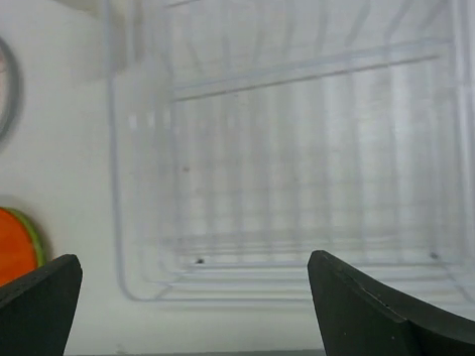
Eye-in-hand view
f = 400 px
Along where the gripper points, the separation between its tips and the lime green plate located at (37, 240) is 21.6 centimetres.
To be in line with the lime green plate located at (37, 240), the fingertips should slide 21.1 centimetres to the left.
